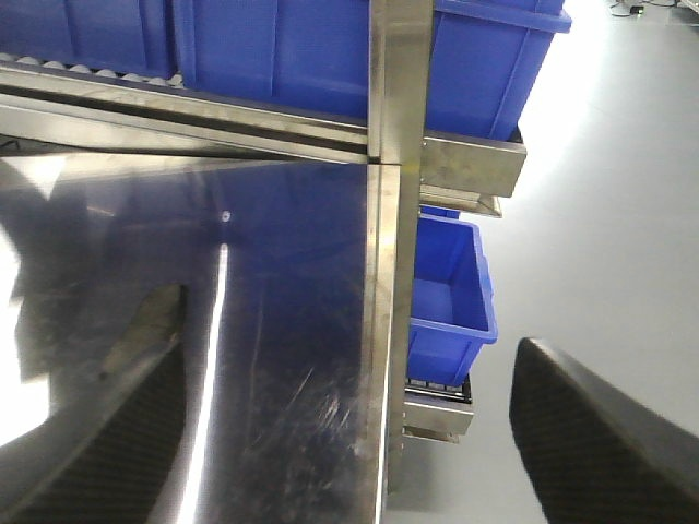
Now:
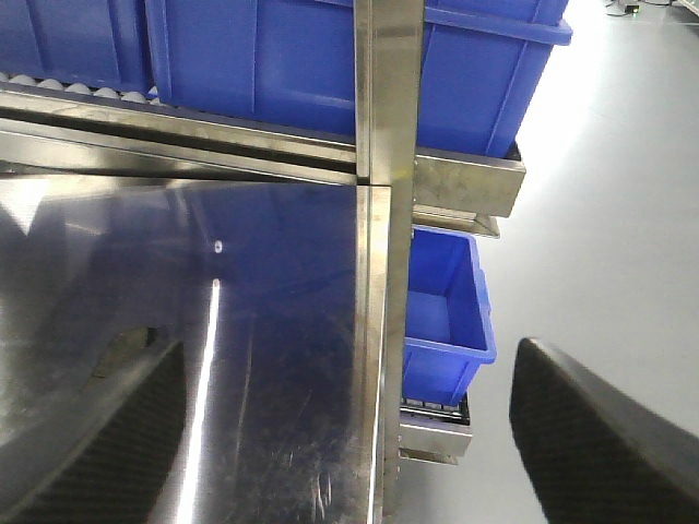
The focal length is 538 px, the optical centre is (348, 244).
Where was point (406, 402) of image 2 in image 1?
[410, 382]
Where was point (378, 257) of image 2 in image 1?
[388, 226]
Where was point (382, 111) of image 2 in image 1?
[393, 94]
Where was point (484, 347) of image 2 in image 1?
[486, 328]
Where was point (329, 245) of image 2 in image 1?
[342, 216]
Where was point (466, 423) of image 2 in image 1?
[468, 402]
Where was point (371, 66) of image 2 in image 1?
[384, 50]
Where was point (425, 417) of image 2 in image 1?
[428, 397]
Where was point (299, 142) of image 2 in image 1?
[315, 125]
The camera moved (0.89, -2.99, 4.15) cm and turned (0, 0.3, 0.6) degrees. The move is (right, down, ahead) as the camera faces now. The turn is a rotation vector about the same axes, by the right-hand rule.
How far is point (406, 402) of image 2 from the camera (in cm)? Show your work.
Match in image 1: (410, 382)
Lens distortion: small
Corrected for the turn = (410, 382) rotated by (0, -0.3, -0.6) degrees = (409, 381)
Disparity in y = 381 - 402 = -21 px
Pixels from centre = 381 - 244 = 137 px
Depth = (focal length * move down - pixels from centre * move ahead) / disparity = (538 * (-2.99) - 137 * 4.15) / (-21) = (-1608.62 - 568.55) / (-21) = -2177.17 / (-21) = 103.7 cm
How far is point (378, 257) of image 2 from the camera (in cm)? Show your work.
Match in image 1: (388, 226)
Lens distortion: small
Corrected for the turn = (388, 226) rotated by (0, -0.3, -0.6) degrees = (385, 226)
Disparity in y = 226 - 257 = -31 px
Pixels from centre = 226 - 244 = -18 px
Depth = (focal length * move down - pixels from centre * move ahead) / disparity = (538 * (-2.99) - (-18) * 4.15) / (-31) = (-1608.62 - (-74.7)) / (-31) = -1533.92 / (-31) = 49.5 cm
